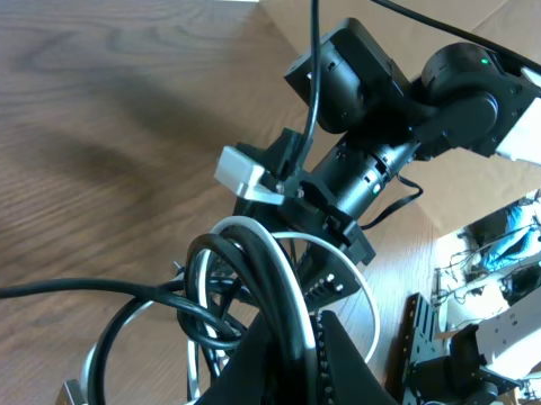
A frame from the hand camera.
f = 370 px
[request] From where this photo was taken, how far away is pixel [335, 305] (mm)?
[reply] 560
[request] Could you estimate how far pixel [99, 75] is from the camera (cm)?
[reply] 48.5
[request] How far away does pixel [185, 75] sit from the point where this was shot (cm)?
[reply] 60.6
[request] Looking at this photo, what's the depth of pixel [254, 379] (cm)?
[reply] 6.1
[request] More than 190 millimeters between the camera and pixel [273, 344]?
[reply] No.
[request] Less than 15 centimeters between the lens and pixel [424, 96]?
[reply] No.
